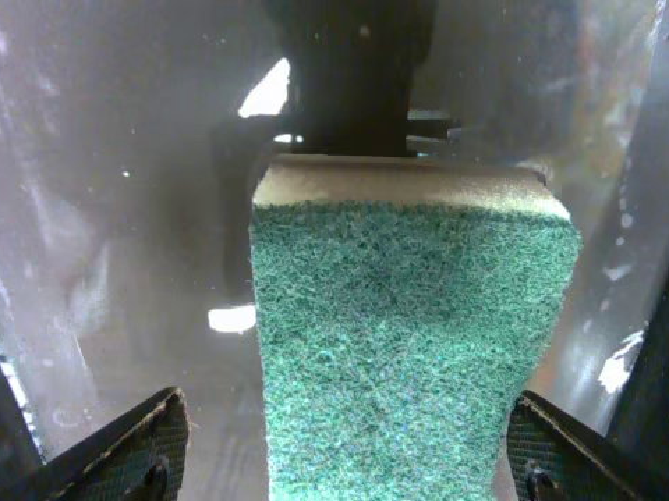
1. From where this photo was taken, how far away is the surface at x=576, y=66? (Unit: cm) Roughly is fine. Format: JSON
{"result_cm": 9}
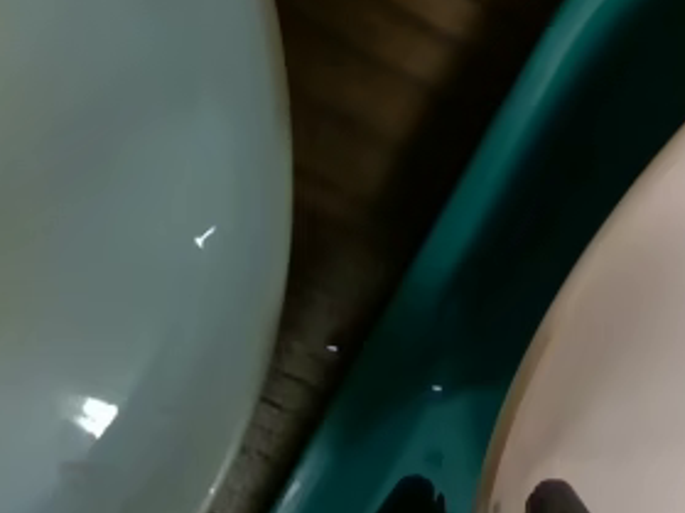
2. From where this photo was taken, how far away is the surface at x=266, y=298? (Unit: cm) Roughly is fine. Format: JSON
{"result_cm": 11}
